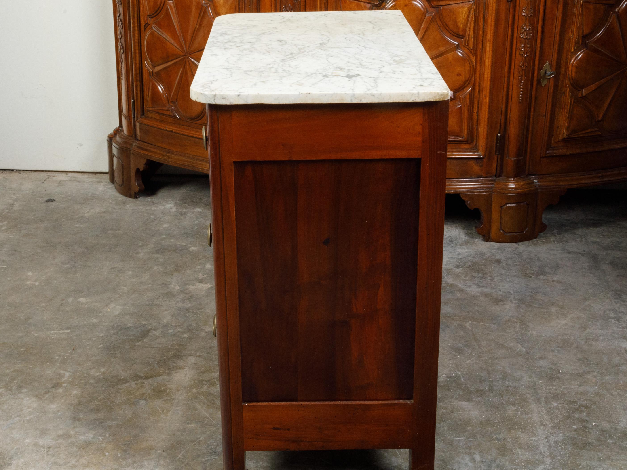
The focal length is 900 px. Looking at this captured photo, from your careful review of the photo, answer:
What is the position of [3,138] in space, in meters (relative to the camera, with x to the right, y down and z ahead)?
(-1.35, -0.42, 3.90)

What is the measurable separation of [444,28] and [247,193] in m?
1.55

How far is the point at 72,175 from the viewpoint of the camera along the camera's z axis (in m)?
3.89

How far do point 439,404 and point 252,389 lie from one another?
608 mm

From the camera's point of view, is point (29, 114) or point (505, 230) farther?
point (29, 114)

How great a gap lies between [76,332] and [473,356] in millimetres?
1150

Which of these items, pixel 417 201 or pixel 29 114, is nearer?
pixel 417 201

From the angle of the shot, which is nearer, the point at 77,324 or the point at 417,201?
the point at 417,201

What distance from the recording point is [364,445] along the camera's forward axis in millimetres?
1947

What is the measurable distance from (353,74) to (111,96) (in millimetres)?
2309

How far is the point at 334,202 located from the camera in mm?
1764

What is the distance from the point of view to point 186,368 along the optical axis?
2.45m

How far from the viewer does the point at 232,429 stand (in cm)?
192

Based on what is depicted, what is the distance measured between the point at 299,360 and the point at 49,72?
2.37m

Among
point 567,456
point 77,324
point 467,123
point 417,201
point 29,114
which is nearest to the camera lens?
point 417,201

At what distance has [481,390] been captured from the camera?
2368mm

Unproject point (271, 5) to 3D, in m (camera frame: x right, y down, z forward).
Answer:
(-0.14, -0.78, 3.06)

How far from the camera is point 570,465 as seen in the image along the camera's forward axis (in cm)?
207

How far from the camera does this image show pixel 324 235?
5.88 feet

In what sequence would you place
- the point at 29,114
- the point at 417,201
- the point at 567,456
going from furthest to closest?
1. the point at 29,114
2. the point at 567,456
3. the point at 417,201

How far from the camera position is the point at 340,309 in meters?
1.86

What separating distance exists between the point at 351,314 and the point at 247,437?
1.16 ft

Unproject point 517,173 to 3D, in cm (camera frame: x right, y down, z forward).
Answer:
(72, -22, 321)
